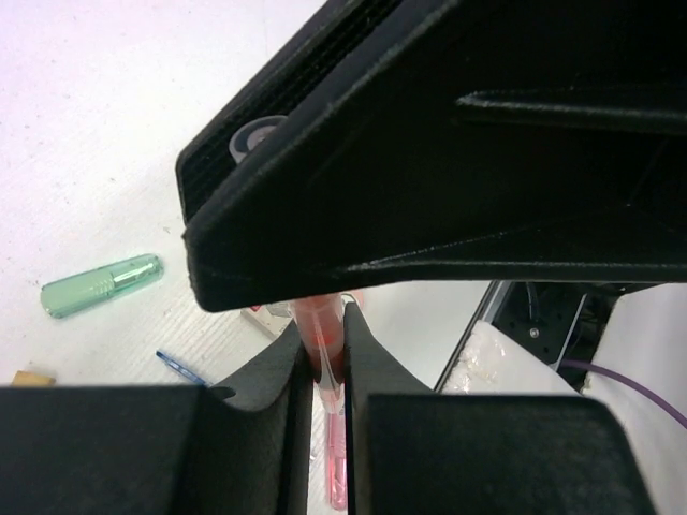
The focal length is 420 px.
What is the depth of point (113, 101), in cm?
38.2
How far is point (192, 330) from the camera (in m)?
0.334
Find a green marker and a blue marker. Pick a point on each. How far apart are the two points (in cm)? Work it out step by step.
Green marker: pixel (68, 295), depth ≈ 30.7 cm
Blue marker: pixel (177, 367), depth ≈ 31.7 cm
Offset across the image ≈ 9.6 cm
Depth offset = 31.7 - 30.7 = 1.0 cm
Straight-line distance = √(offset across the image² + depth offset²) = √(9.6² + 1.0²) = 9.7 cm
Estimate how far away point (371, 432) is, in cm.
3.1
